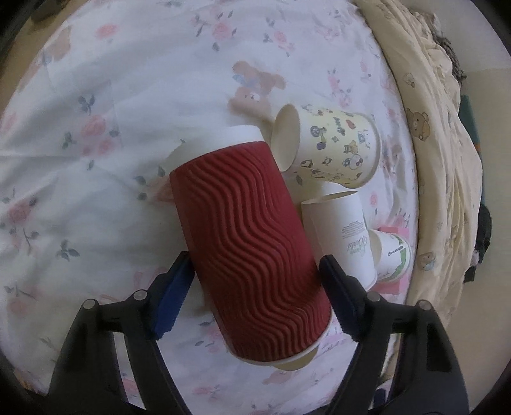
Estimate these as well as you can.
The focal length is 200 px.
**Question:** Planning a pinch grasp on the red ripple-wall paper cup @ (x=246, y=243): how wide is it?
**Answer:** 6cm

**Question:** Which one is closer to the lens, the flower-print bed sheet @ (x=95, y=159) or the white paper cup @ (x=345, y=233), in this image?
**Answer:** The flower-print bed sheet

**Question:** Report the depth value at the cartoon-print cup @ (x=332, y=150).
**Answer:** 12cm

